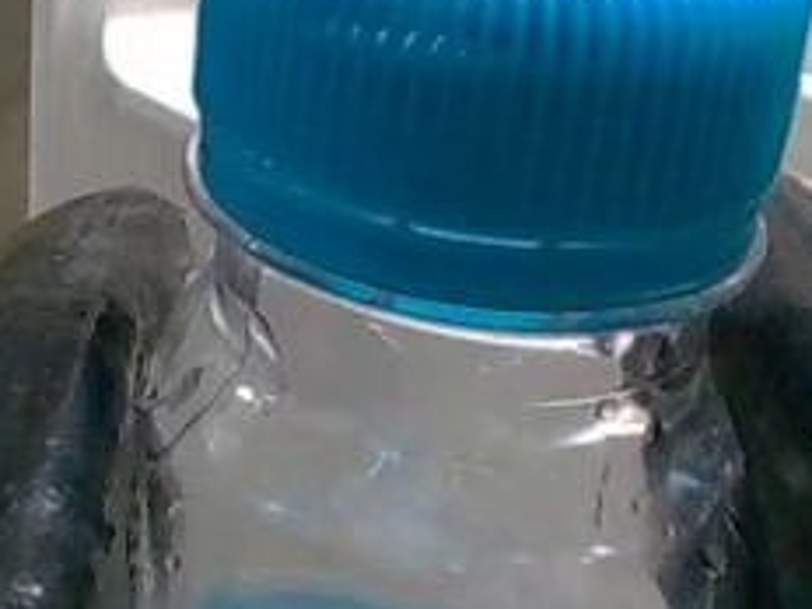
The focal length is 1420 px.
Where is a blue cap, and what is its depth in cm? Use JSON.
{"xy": [495, 82], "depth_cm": 6.3}
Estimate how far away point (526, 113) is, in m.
0.063
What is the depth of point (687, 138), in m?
0.065
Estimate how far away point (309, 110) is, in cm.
6.7
